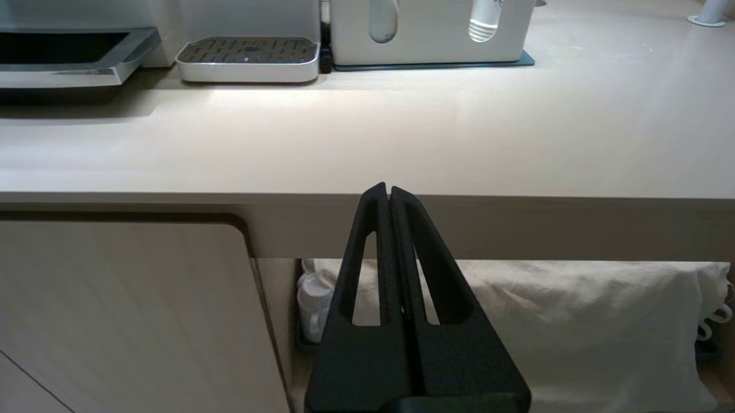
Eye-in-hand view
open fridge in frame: no
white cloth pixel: <583, 328>
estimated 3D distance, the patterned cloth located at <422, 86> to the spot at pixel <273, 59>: not in this picture
